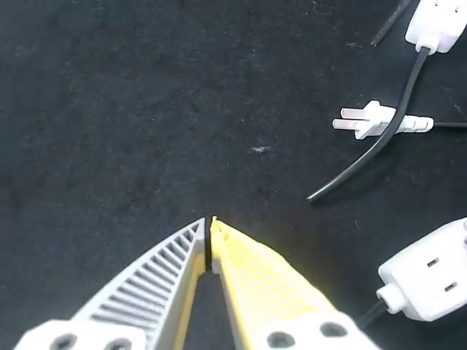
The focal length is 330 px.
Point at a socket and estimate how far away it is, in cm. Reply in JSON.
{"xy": [430, 273], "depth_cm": 14.6}
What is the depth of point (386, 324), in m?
0.16
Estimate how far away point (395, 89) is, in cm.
20.3
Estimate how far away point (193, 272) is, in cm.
10.7
